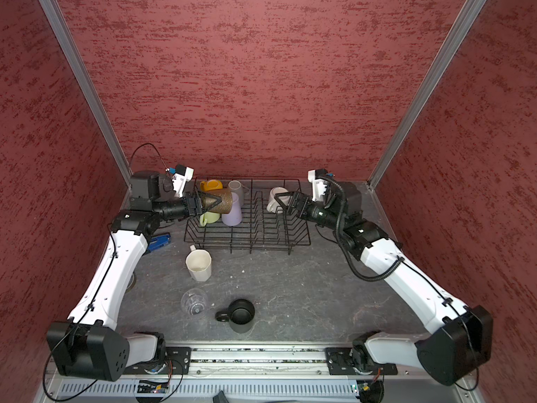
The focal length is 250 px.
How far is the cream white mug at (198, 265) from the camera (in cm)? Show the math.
True size ≈ 10.7 cm
Edges: (198, 249), (198, 281)
Apparent size = 281 − 249 = 32 px
Distance from the camera = focal length × true size / apparent size = 250 × 10.7 / 32 = 83.6 cm
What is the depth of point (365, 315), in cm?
84.7
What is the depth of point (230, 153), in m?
1.14
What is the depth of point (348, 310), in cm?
86.5
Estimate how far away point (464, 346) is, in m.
0.40
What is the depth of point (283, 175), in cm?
125.9
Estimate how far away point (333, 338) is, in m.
0.80
